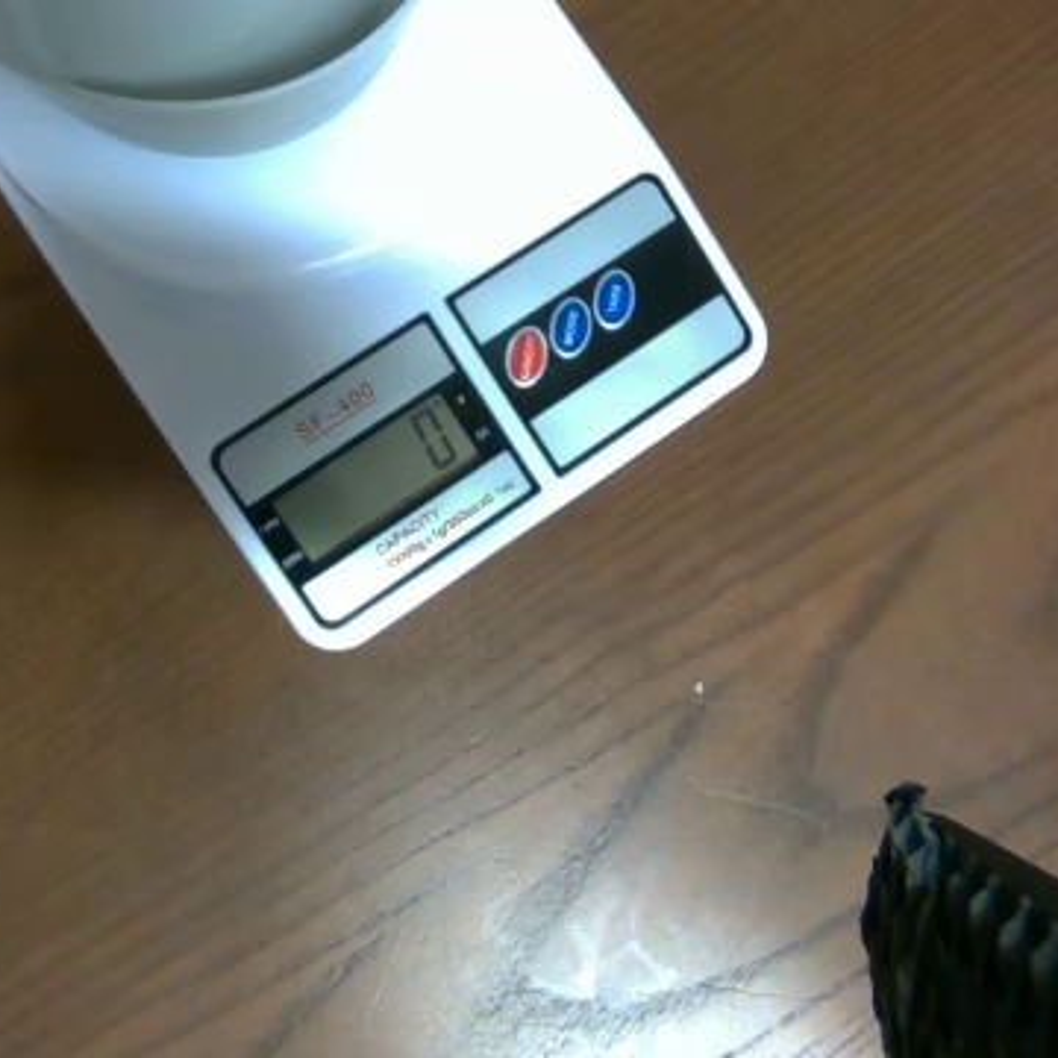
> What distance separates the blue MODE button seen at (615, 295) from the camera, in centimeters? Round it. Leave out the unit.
25
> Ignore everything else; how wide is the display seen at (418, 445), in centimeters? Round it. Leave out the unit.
2
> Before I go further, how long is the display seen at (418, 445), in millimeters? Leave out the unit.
52
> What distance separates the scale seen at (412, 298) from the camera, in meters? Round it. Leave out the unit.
0.25
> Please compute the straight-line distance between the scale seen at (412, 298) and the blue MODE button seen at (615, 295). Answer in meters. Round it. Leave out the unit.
0.05
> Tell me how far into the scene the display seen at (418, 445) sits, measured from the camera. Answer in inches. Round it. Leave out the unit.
10
